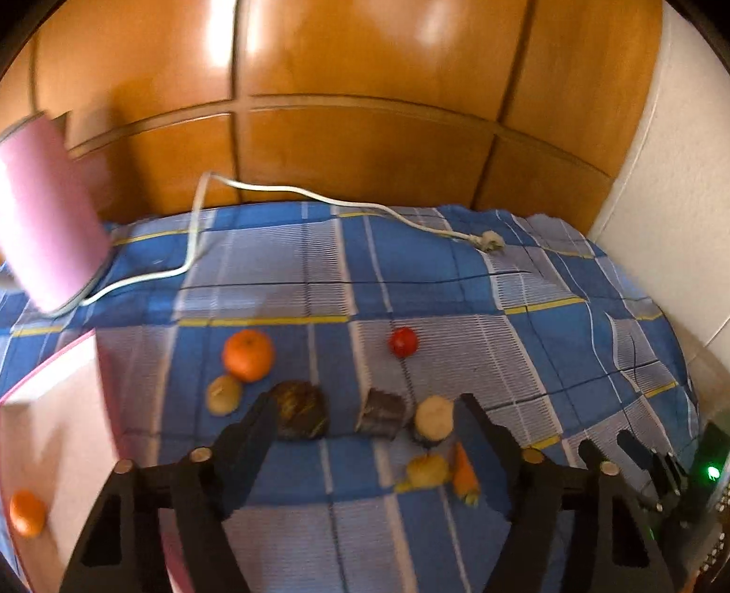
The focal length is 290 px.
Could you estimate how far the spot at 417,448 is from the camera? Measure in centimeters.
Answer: Depth: 19.4 cm.
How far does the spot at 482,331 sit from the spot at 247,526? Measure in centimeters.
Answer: Straight line: 27.9 cm.
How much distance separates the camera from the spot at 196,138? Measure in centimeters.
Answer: Close to 31.2 cm.
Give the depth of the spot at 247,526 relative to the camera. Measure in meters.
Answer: It's 0.133 m away.
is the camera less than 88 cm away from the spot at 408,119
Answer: Yep.
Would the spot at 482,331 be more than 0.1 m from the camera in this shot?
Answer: Yep.
